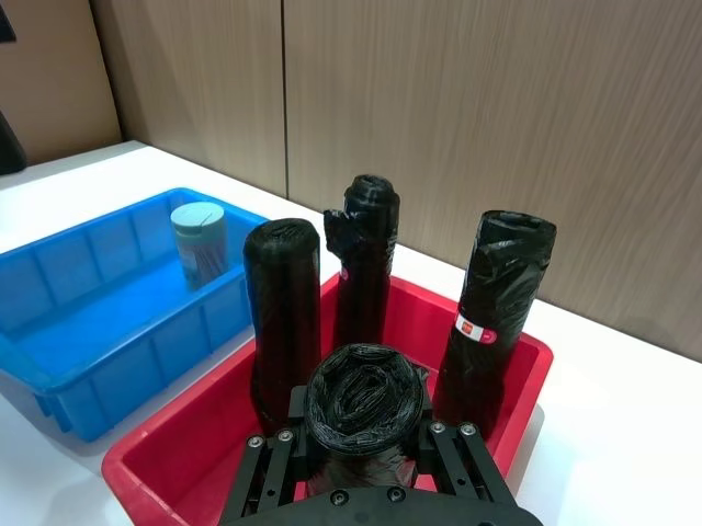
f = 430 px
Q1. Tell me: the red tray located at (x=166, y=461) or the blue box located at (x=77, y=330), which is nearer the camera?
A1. the red tray

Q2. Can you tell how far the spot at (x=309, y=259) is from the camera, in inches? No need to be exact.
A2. 9 in

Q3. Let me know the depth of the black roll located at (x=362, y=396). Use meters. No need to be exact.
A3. 0.14 m

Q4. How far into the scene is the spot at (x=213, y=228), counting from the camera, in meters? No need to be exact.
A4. 0.40 m

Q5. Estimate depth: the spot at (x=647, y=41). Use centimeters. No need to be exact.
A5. 32 cm

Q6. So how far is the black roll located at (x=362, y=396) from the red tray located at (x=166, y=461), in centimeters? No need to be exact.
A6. 17 cm

